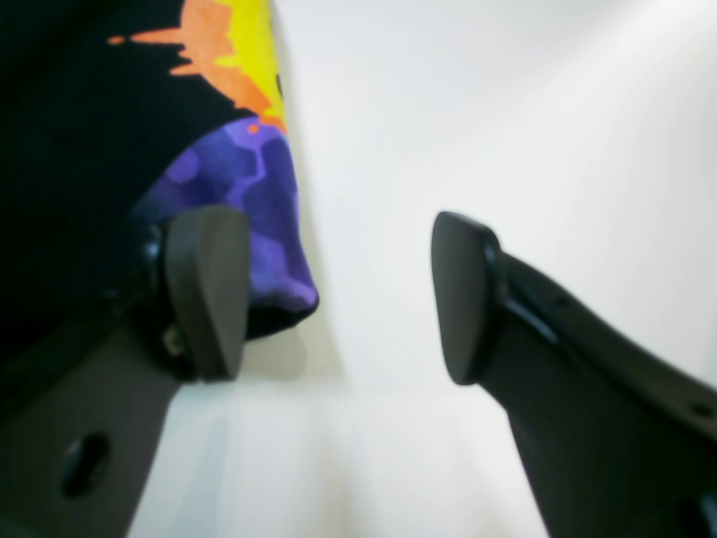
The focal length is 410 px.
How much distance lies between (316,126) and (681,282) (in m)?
0.237

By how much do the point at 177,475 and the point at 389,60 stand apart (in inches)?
9.83

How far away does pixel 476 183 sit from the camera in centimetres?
24.1

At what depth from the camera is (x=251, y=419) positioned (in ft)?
0.631

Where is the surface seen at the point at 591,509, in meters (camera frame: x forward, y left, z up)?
(0.064, -0.036, -0.037)

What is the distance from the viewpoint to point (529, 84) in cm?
26.3

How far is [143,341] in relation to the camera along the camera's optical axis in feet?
0.251

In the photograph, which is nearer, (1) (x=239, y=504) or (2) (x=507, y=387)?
(2) (x=507, y=387)

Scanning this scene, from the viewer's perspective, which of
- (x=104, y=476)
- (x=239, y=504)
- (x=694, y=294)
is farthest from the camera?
(x=694, y=294)

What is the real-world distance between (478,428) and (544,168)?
157 mm

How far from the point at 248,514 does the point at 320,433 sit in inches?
1.87

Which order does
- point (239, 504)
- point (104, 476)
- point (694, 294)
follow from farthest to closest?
point (694, 294)
point (239, 504)
point (104, 476)

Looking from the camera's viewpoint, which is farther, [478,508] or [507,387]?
[478,508]

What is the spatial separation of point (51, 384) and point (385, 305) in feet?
0.562

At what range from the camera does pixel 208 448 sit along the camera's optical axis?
0.186 metres

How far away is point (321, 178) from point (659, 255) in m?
0.209

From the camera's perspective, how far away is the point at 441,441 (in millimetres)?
208

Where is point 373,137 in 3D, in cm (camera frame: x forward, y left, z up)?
(23.4, -0.8, 7.5)

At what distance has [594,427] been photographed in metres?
0.062

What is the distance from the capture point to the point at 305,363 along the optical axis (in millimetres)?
203

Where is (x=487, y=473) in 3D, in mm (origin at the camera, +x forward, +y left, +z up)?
(210, -65, -103)

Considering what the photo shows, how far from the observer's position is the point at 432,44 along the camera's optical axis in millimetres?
255

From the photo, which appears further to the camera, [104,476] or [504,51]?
[504,51]
